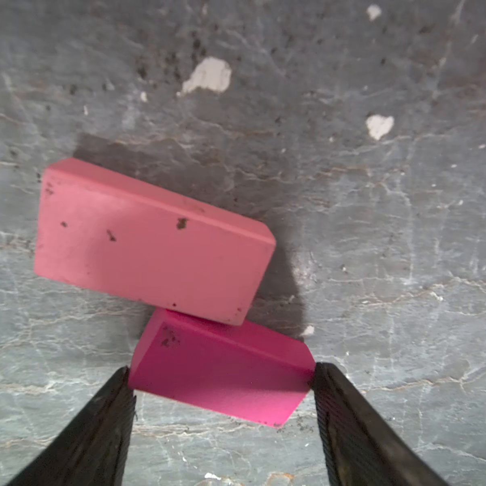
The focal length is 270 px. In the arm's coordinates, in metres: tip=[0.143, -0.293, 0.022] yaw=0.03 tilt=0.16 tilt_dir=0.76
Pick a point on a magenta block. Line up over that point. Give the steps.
Magenta block: at (229, 389)
Going straight down, the gripper lands at: (225, 385)
Error right in the picture ≈ 0.001 m
Error up in the picture ≈ 0.004 m
Picture right, in the arm's axes = (cos(yaw), sin(yaw)) = (cos(0.03), sin(0.03)) = (1.000, 0.030)
Picture up, in the arm's axes = (-sin(yaw), cos(yaw)) = (-0.030, 1.000)
Move = error right × picture right + error up × picture up = 0.001 × (1.000, 0.030) + 0.004 × (-0.030, 1.000) = (0.001, 0.004) m
New position = tip + move = (0.143, -0.293) + (0.001, 0.004) = (0.144, -0.289) m
Length of the move = √(0.001² + 0.004²) = 0.004 m
Lined up to begin with (within 0.02 m)? 0.004 < 0.02, so yes
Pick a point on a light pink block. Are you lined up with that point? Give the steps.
Light pink block: at (148, 239)
Going straight down, the gripper lands at: (225, 385)
Error right in the picture ≈ -0.020 m
Error up in the picture ≈ 0.054 m
Picture right, in the arm's axes = (cos(yaw), sin(yaw)) = (cos(0.03), sin(0.03)) = (1.000, 0.030)
Picture up, in the arm's axes = (-sin(yaw), cos(yaw)) = (-0.030, 1.000)
Move = error right × picture right + error up × picture up = -0.020 × (1.000, 0.030) + 0.054 × (-0.030, 1.000) = (-0.022, 0.053) m
New position = tip + move = (0.143, -0.293) + (-0.022, 0.053) = (0.121, -0.240) m
Length of the move = √((-0.022)² + 0.053²) = 0.057 m
Lined up (within 0.02 m)? 0.057 ≥ 0.02, so no
